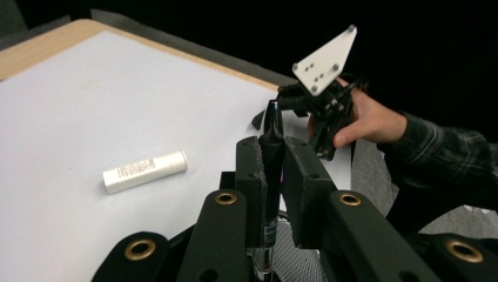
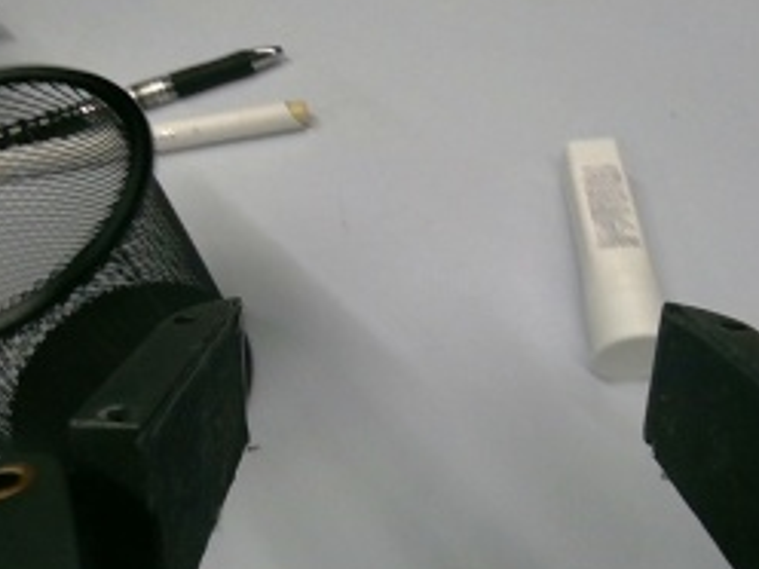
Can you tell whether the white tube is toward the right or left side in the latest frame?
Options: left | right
right
